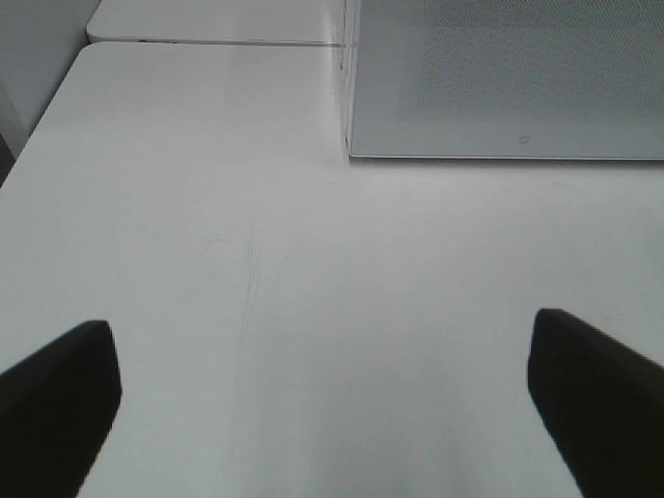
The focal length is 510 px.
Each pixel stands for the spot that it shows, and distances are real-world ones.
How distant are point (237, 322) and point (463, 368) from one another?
17.8 centimetres

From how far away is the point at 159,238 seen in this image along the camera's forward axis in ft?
1.53

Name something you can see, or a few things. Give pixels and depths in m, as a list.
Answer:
- microwave (507, 84): 0.461 m

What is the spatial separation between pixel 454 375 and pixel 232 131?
349 mm

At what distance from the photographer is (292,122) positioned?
581mm

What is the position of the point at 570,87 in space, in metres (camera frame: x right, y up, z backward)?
(0.216, 0.125, -0.465)

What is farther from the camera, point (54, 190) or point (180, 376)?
point (54, 190)

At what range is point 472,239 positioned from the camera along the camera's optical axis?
46.6 centimetres

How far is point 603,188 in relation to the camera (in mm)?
515

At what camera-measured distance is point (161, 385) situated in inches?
14.66

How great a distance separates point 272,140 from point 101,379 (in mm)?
466

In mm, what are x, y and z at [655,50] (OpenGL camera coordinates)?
(275, 149, -437)

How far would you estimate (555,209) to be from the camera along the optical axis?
496 millimetres

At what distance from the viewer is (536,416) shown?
14.34 inches

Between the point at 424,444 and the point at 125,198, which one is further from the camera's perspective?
the point at 125,198

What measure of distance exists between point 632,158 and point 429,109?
22.7 centimetres

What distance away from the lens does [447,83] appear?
46.0 centimetres

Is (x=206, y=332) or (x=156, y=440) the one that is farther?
(x=206, y=332)
